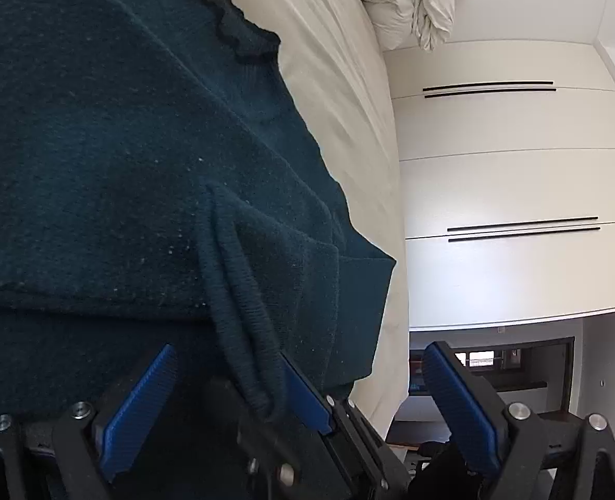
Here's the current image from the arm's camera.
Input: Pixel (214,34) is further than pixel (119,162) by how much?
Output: 0.07 meters
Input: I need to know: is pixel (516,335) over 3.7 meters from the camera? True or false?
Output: False
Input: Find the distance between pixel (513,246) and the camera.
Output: 1.49 meters
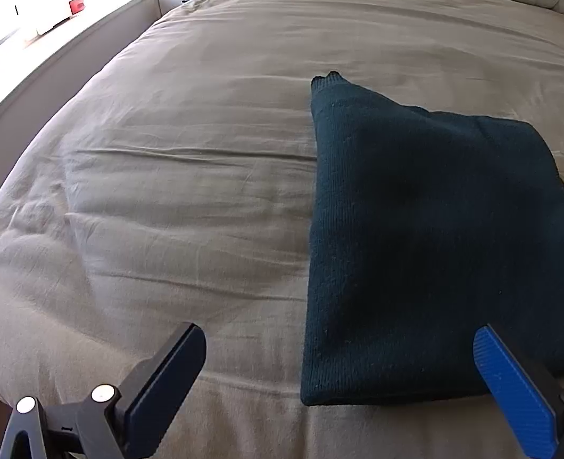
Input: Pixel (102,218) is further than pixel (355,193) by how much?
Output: 0.08 meters
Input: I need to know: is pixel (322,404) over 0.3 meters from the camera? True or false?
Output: False
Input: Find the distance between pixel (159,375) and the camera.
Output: 0.08 meters
